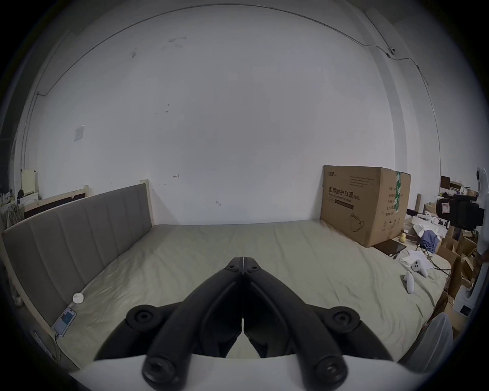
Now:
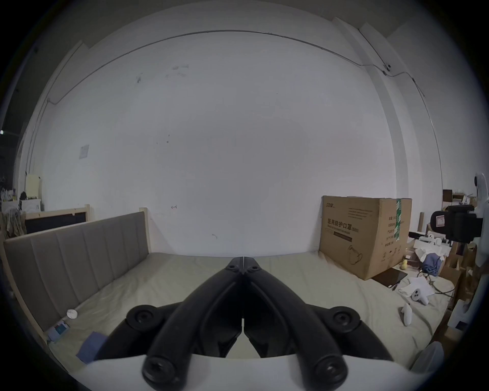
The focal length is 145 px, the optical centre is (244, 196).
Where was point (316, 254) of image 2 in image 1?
[318, 222]
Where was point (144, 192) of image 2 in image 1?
[144, 164]
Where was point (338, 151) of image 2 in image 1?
[339, 122]
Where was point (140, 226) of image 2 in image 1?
[142, 198]
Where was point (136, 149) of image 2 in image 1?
[135, 122]
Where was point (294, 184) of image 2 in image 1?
[296, 151]
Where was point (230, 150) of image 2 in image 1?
[232, 117]
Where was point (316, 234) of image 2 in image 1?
[317, 202]
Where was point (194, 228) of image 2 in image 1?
[198, 196]
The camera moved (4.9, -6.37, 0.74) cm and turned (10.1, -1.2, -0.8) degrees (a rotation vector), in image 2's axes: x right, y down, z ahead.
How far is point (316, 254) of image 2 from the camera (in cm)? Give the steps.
In image 1: (318, 222)
Lens distortion: too large to triangulate
Estimated depth ≈ 107.1 cm
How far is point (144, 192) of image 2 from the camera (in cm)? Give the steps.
In image 1: (144, 164)
Lens distortion: too large to triangulate
Estimated depth ≈ 105.7 cm
